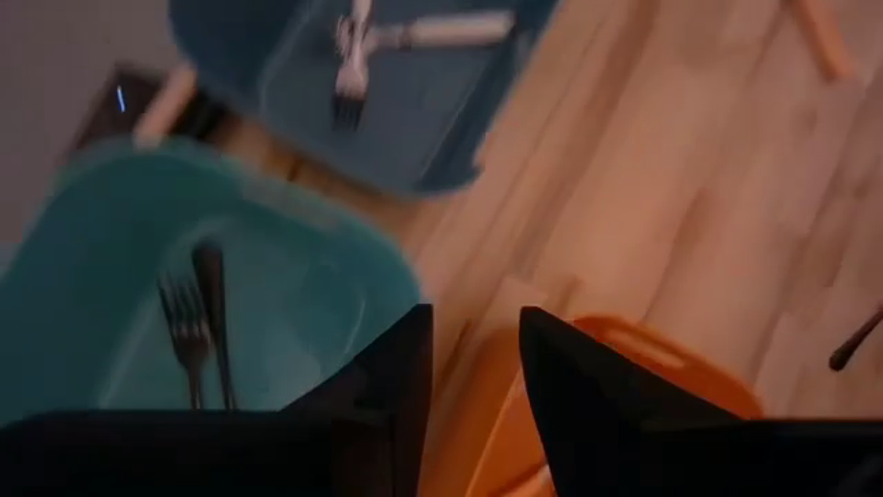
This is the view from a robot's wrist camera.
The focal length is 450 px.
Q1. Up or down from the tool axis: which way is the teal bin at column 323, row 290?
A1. It's down in the gripper's frame.

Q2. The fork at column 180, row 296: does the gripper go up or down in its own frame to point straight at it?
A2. The gripper should go down.

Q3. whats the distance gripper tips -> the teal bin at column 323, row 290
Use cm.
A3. That's about 24.5 cm.

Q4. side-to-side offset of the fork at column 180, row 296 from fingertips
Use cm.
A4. Best guess: 19.4 cm to the left.

